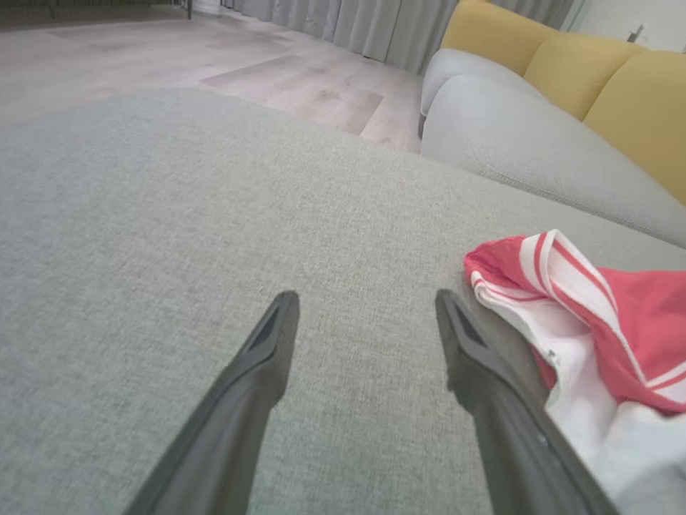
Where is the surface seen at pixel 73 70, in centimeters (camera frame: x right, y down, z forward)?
(-96.8, -67.2, 129.9)

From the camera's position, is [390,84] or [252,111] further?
[390,84]

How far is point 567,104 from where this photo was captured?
1566 millimetres

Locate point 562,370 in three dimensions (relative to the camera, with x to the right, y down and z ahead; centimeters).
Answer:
(9.4, 4.9, 14.1)

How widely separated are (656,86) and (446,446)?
57.05 inches

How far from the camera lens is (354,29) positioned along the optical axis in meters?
3.21

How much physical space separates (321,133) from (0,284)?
0.29 meters

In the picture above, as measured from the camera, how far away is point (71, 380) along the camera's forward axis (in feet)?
0.43

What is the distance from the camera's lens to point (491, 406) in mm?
69

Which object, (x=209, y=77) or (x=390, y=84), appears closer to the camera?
(x=209, y=77)

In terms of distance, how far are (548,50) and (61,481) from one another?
270.9 centimetres

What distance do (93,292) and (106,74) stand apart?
61.96 inches

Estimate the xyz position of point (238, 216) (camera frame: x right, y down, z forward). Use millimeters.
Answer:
(-64, -25, 220)

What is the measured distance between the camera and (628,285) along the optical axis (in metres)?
0.20

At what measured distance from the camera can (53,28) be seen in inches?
64.15

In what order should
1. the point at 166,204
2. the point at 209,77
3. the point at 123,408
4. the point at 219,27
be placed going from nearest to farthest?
the point at 123,408 → the point at 166,204 → the point at 209,77 → the point at 219,27

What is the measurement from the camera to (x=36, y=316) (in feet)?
0.48

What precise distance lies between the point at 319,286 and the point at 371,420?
0.244 feet

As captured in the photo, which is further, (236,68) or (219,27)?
(219,27)

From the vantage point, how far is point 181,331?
15.4 centimetres

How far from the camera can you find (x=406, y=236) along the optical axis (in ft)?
0.80

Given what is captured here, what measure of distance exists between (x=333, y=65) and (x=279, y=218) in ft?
8.73

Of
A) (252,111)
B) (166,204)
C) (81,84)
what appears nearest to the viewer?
(166,204)
